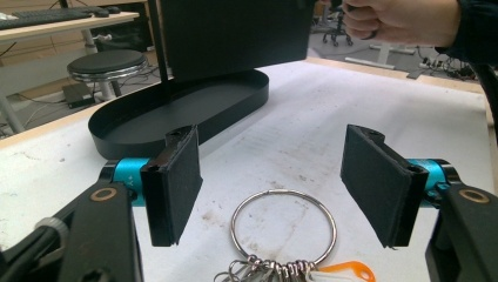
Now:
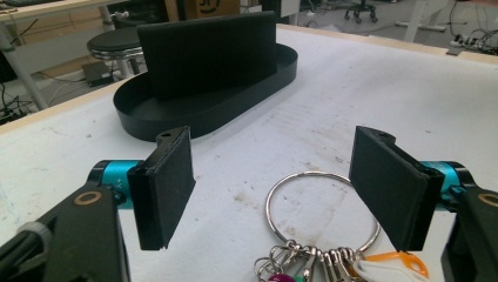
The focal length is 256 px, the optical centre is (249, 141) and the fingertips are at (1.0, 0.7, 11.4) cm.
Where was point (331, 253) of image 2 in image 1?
[288, 266]
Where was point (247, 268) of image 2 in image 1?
out of view
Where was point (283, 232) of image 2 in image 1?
[246, 248]
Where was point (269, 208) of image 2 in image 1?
[235, 226]
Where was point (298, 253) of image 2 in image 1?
[258, 267]
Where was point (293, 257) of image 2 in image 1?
[252, 272]
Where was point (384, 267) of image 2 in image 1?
[335, 276]
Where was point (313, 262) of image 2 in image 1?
[270, 275]
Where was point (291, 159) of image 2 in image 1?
[259, 178]
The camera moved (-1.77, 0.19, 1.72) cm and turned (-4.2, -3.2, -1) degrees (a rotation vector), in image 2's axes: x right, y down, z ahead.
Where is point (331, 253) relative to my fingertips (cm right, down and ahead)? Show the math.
In image 1: (288, 266)
Lens distortion: small
With the camera's turn undone = (288, 266) rotated by (4.2, 3.2, 1) degrees = (299, 245)
Parallax in x = 299 - 331 = -32 px
Pixels from centre = 299 - 249 = 50 px
Depth = (focal length × move right - pixels from centre × move ahead) / parallax = (256 × (-1.77) - 50 × 1.72) / (-32) = (-453.12 - 86) / (-32) = -539.12 / (-32) = 16.8 cm
Right of the camera = (x - centre x) × depth / focal length = (331 - 249) × 16.8 / 256 = 5.4 cm
Down from the camera = (y - centre y) × depth / focal length = (253 - 141) × 16.8 / 256 = 7.4 cm
From the fingertips = (right, down, depth) - fingertips = (5.4, 7.4, 16.8) - (1.0, 0.7, 11.4) = (4.4, 6.7, 5.4) cm
Would the fingertips close on that exact spot? no
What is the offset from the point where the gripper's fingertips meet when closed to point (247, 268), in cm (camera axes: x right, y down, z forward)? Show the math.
In image 1: out of view, so can't triangulate
Estimated depth ≈ 17.1 cm
Right of the camera = (x - centre x) × depth / focal length = (247 - 249) × 17.1 / 256 = -0.1 cm
Down from the camera = (y - centre y) × depth / focal length = (268 - 141) × 17.1 / 256 = 8.5 cm
From the fingertips = (right, down, depth) - fingertips = (-0.1, 8.5, 17.1) - (1.0, 0.7, 11.4) = (-1.1, 7.8, 5.7) cm
Would the fingertips close on that exact spot? no
